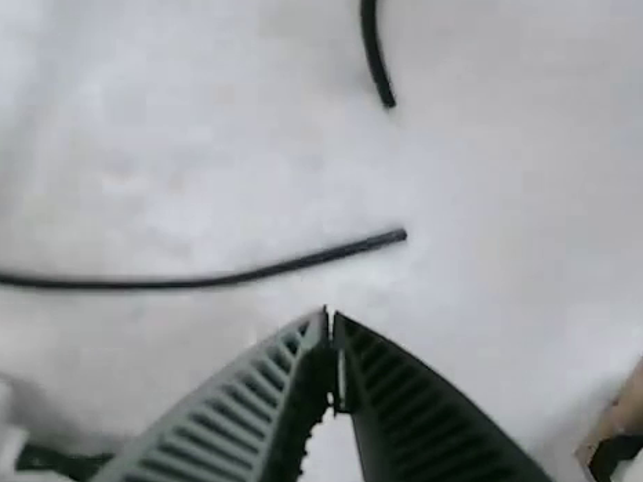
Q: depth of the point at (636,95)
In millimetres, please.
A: 147 mm
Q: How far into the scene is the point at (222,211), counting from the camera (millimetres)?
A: 160 mm
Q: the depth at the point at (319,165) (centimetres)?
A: 15.4 cm
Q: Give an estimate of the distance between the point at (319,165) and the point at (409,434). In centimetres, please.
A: 7.6 cm
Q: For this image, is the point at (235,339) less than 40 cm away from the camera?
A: yes
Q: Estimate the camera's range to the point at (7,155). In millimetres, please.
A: 149 mm
